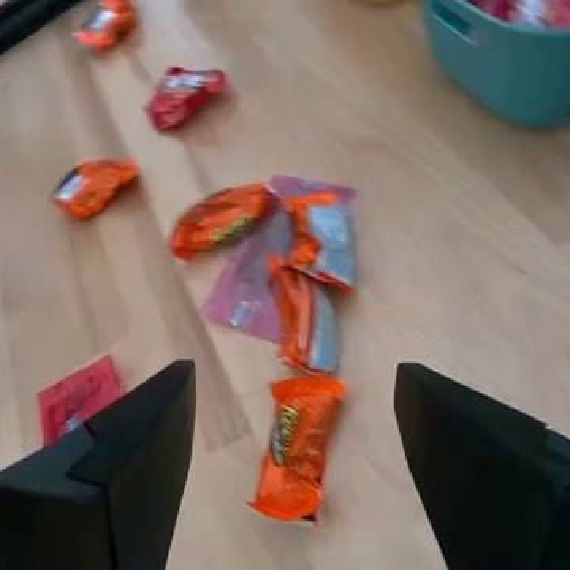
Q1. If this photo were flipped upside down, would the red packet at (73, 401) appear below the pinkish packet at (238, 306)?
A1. no

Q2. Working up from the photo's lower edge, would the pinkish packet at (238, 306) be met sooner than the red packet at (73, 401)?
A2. no

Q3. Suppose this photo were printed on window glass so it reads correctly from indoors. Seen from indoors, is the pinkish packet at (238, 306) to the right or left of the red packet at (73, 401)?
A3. right

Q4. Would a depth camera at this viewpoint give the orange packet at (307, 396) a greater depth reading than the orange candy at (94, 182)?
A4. no

